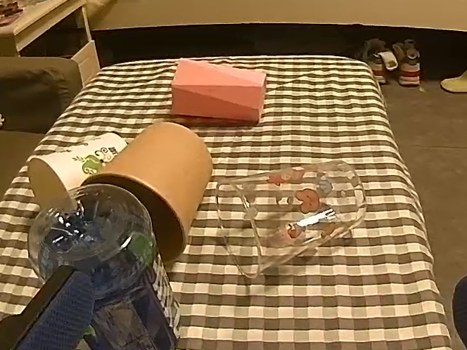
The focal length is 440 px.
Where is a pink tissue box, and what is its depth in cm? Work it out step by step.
Location: (219, 90)
Edge pixels: (172, 87), (264, 99)
Span in the image = √((264 - 172)² + (99 - 87)²) = 93 px
Physical span ≈ 9.9 cm
Distance = focal length × physical span / span in the image = 440 × 9.9 / 93 = 46.8 cm
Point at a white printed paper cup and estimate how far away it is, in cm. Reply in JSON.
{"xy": [74, 159], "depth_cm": 32.7}
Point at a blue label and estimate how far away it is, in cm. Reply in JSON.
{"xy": [112, 278], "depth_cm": 20.0}
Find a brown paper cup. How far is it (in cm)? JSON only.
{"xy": [162, 183], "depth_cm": 28.6}
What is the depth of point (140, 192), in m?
0.288
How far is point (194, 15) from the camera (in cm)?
149.1
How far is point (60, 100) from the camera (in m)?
0.840
